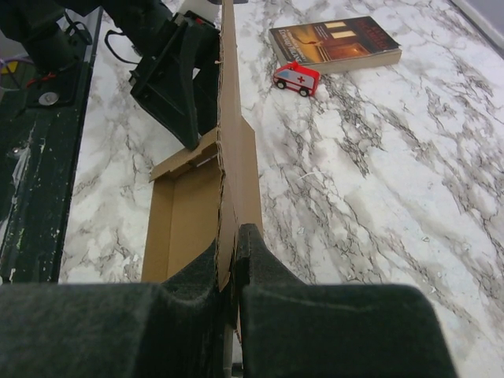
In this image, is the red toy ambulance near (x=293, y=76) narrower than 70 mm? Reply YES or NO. YES
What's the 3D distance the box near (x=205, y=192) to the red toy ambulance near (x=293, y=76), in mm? approx. 239 mm
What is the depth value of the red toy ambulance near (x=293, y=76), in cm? approx. 46.8 cm
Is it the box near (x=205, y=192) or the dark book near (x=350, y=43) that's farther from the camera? the dark book
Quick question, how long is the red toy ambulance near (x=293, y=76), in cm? approx. 6.8 cm
